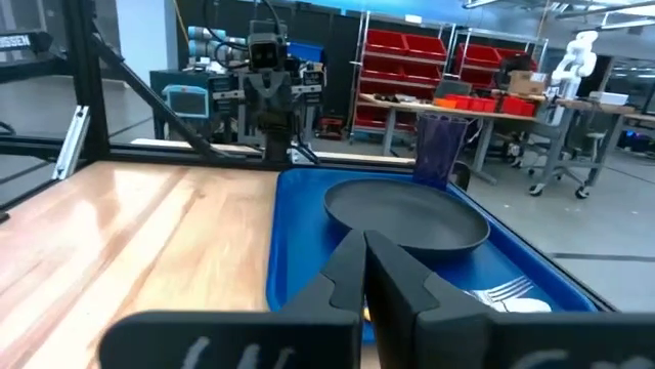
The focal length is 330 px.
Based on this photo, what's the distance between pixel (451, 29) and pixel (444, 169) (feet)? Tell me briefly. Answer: The direct distance between pixel (451, 29) and pixel (444, 169) works out to 15ft.
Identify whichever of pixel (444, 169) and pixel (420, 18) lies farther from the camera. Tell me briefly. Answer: Checking pixel (444, 169) against pixel (420, 18), the farther from the camera turns out to be pixel (420, 18).
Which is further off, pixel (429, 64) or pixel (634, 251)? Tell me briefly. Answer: Ranking pixel (429, 64) and pixel (634, 251) by depth, the farther comes out as pixel (429, 64).
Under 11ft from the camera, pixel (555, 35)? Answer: no
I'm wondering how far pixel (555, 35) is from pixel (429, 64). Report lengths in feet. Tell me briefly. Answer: The actual distance between pixel (429, 64) and pixel (555, 35) is close to 7ft.
